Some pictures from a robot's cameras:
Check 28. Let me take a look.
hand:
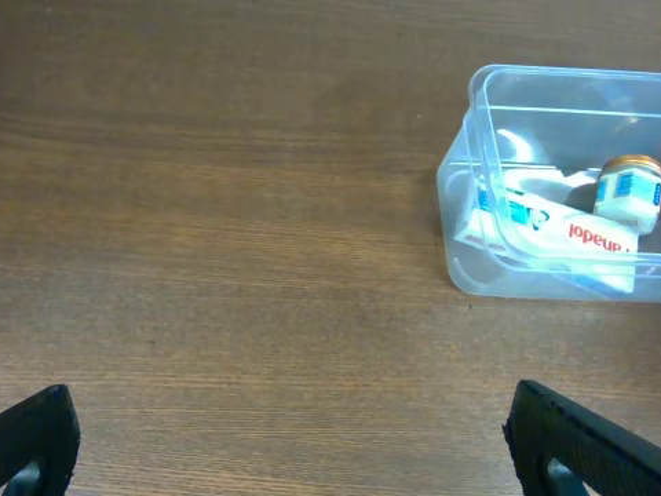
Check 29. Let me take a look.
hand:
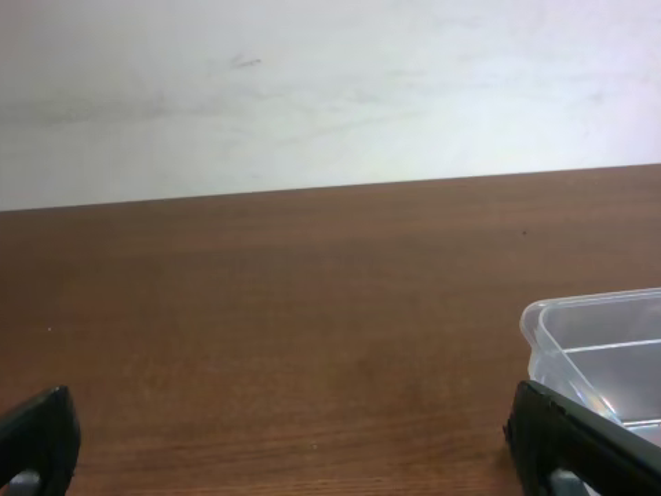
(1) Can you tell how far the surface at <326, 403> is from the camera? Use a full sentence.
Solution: Relative to the camera, the surface at <326, 403> sits at a depth of 30.5 centimeters.
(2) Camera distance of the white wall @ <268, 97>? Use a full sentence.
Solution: The white wall @ <268, 97> appears at a camera distance of 56.6 centimeters.
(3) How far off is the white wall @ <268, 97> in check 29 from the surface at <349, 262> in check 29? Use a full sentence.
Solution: Measured point to point, the surface at <349, 262> in check 29 and the white wall @ <268, 97> in check 29 are 25.1 centimeters apart.
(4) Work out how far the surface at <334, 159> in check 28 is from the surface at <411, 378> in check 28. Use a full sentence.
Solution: The Euclidean distance from the surface at <334, 159> in check 28 to the surface at <411, 378> in check 28 measures 17.7 centimeters.
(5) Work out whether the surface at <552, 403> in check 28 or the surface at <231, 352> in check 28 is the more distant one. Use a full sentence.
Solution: Given the surface at <552, 403> in check 28 and the surface at <231, 352> in check 28, the farther one from the lens is the surface at <231, 352> in check 28.
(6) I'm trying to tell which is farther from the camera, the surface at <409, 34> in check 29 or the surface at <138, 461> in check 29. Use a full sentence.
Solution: Of the surface at <409, 34> in check 29 and the surface at <138, 461> in check 29, the more remote from the camera is the surface at <409, 34> in check 29.
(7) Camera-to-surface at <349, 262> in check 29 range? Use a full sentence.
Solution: The range from the camera to the surface at <349, 262> in check 29 is 46.1 centimeters.
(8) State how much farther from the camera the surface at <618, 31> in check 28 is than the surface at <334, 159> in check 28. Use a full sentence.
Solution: The depth of the surface at <618, 31> in check 28 exceeds that of the surface at <334, 159> in check 28 by 11.0 centimeters.
